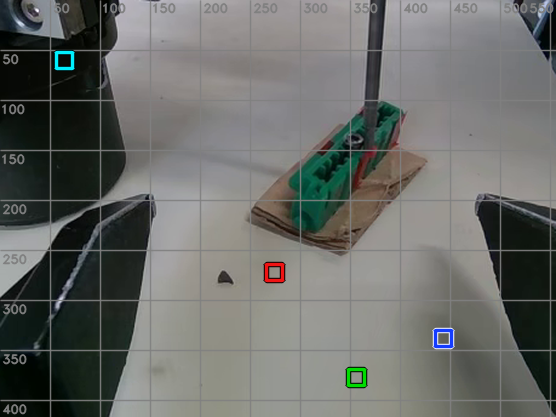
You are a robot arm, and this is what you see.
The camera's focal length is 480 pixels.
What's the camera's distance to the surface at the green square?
9.5 cm.
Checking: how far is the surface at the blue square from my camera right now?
10.1 cm.
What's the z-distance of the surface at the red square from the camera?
11.3 cm.
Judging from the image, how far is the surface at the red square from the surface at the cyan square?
6.5 cm.
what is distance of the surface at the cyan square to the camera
9.6 cm.
